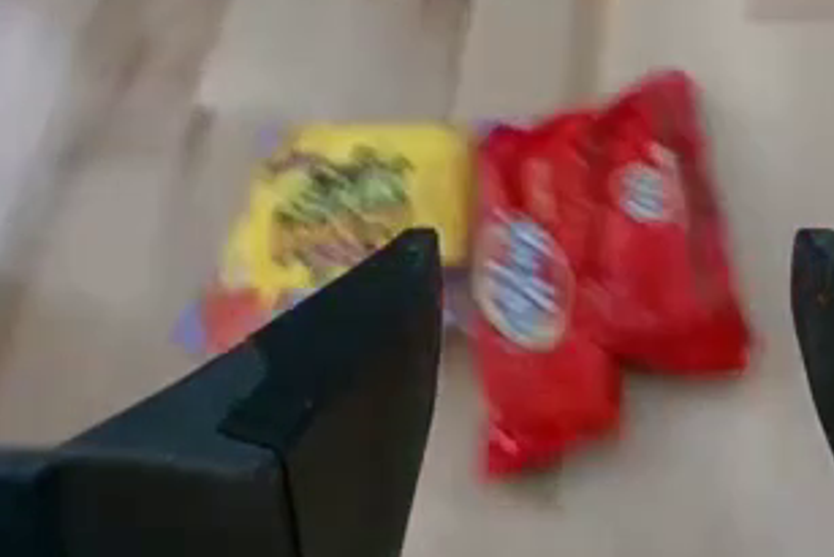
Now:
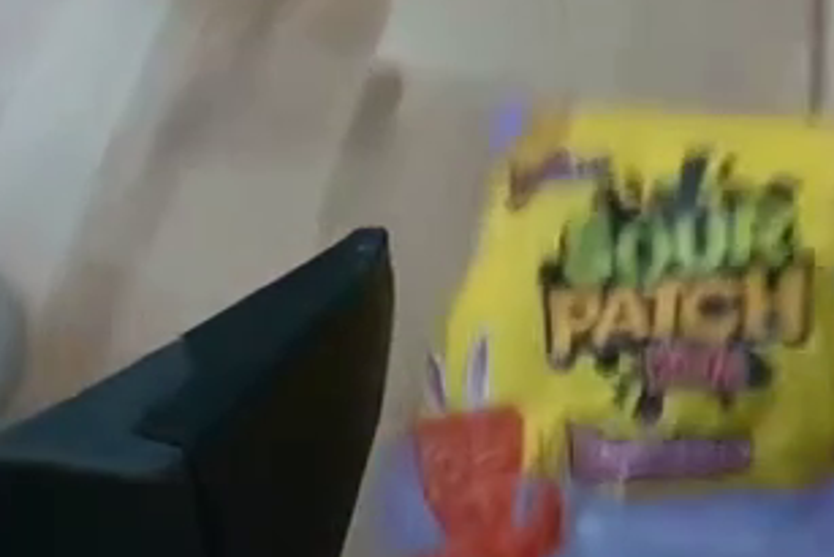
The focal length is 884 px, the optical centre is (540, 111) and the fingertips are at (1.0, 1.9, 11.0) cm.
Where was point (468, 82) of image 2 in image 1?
[251, 113]
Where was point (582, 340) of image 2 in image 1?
[295, 250]
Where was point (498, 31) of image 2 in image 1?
[271, 80]
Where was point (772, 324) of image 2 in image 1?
[387, 233]
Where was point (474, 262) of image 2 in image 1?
[243, 213]
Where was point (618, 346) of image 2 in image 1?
[312, 251]
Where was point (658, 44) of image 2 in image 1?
[365, 83]
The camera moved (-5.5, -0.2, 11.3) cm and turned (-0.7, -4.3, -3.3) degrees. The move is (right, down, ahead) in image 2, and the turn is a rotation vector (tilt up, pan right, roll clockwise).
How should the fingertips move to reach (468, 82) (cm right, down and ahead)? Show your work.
In image 1: (251, 113)
Lens distortion: small
With the camera's turn undone = (251, 113) rotated by (0.7, 4.3, 3.3) degrees = (323, 88)
Shift in x = 323 − 468 = -145 px
Pixels from centre = 323 − 540 = -217 px
Depth = (focal length × move right − pixels from centre × move ahead) ÷ shift = (884 × (-5.5) − (-217) × 11.3) ÷ (-145) = (-4862 − (-2452.1)) ÷ (-145) = -2409.9 ÷ (-145) = 16.6 cm
Right of the camera = (x − centre x) × depth ÷ focal length = (468 − 540) × 16.6 ÷ 884 = -1.4 cm
Down from the camera = (y − centre y) × depth ÷ focal length = (82 − 111) × 16.6 ÷ 884 = -0.5 cm
From the fingertips = (right, down, depth) − fingertips = (-1.4, -0.5, 16.6) − (1.0, 1.9, 11.0) = (-2.4, -2.4, 5.6) cm
Would the fingertips close on that exact spot? no
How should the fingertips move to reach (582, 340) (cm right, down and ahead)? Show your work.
In image 1: (295, 250)
Lens distortion: small
With the camera's turn undone = (295, 250) rotated by (0.7, 4.3, 3.3) degrees = (358, 224)
Shift in x = 358 − 582 = -224 px
Pixels from centre = 358 − 540 = -182 px
Depth = (focal length × move right − pixels from centre × move ahead) ÷ shift = (884 × (-5.5) − (-182) × 11.3) ÷ (-224) = (-4862 − (-2056.6)) ÷ (-224) = -2805.4 ÷ (-224) = 12.5 cm
Right of the camera = (x − centre x) × depth ÷ focal length = (582 − 540) × 12.5 ÷ 884 = 0.6 cm
Down from the camera = (y − centre y) × depth ÷ focal length = (340 − 111) × 12.5 ÷ 884 = 3.2 cm
From the fingertips = (right, down, depth) − fingertips = (0.6, 3.2, 12.5) − (1.0, 1.9, 11.0) = (-0.4, 1.3, 1.5) cm
Would the fingertips close on that exact spot? maybe
